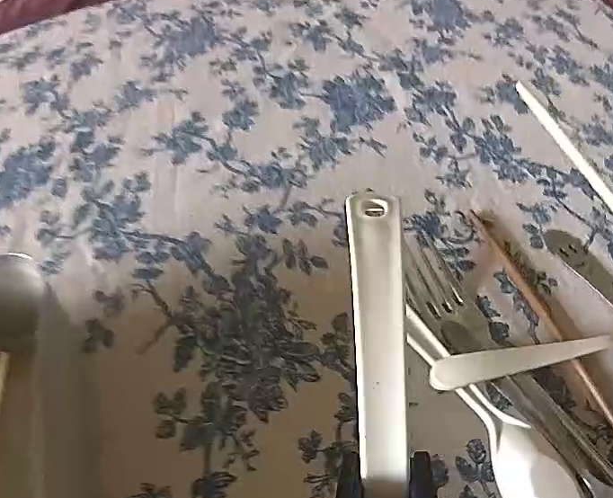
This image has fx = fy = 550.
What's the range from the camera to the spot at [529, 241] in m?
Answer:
0.278 m.
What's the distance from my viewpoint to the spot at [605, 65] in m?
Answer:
0.424 m.
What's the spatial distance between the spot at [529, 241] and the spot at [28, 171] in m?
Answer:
0.316 m.
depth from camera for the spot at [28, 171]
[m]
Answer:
0.338 m.
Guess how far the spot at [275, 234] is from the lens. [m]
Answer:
0.286 m.
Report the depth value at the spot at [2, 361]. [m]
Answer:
0.235 m.
